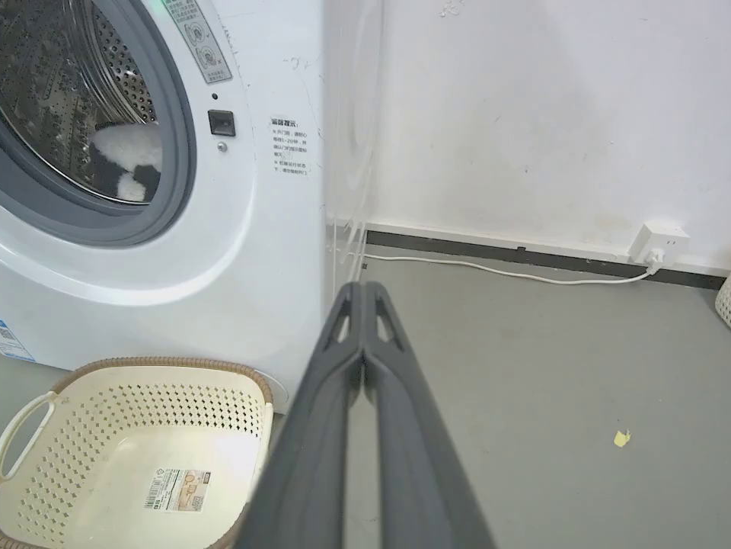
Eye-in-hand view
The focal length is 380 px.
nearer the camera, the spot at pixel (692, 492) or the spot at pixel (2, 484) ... the spot at pixel (2, 484)
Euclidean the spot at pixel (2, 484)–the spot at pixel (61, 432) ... 9 centimetres
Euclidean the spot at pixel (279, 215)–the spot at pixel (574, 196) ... 76 centimetres
